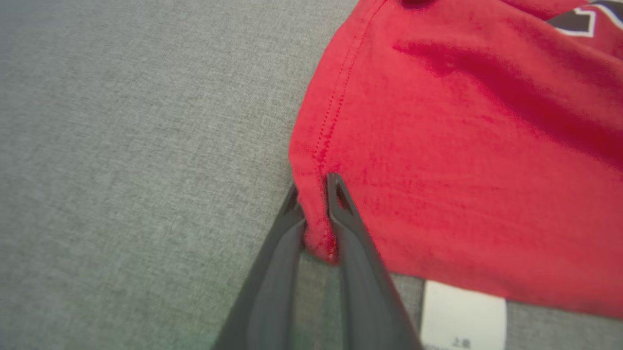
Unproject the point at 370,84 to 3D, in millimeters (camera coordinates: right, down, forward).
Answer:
(31, -42, 125)

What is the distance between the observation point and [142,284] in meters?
0.080

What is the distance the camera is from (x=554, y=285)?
0.276ft

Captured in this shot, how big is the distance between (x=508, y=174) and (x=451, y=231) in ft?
0.139

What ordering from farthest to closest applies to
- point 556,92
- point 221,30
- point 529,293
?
point 221,30, point 556,92, point 529,293

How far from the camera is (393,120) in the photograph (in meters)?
0.116

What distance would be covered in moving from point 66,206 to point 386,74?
0.158 metres

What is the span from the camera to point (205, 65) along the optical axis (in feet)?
0.415

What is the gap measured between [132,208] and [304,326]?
0.079m

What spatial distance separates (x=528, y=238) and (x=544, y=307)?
0.085 feet

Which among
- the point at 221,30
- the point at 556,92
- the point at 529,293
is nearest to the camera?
the point at 529,293

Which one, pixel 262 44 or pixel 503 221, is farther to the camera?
pixel 262 44

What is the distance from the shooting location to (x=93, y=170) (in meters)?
0.096

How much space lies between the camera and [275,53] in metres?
0.134

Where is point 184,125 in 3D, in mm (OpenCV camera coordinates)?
(-59, -18, 108)

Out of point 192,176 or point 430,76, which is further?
point 430,76

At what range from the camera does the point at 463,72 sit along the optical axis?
0.132 m

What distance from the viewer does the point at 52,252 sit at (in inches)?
3.23

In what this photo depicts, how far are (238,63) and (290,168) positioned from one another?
7.0 centimetres

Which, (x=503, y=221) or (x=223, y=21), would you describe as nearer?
(x=503, y=221)

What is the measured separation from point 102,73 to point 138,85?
2.5 centimetres

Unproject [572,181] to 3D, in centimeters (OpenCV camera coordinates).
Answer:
(12.2, 0.8, 10.4)

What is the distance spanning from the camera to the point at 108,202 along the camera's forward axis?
0.298 feet
